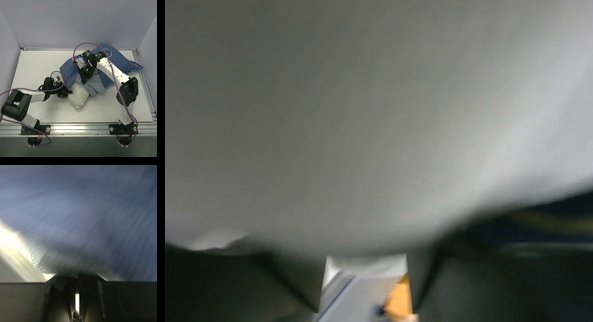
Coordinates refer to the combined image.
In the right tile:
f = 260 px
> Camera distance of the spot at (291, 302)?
Approximately 73 mm
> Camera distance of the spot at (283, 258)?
Approximately 68 mm
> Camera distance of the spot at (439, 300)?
Approximately 60 mm
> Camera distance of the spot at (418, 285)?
Approximately 76 mm
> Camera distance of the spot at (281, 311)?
Approximately 70 mm
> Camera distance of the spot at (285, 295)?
Approximately 68 mm
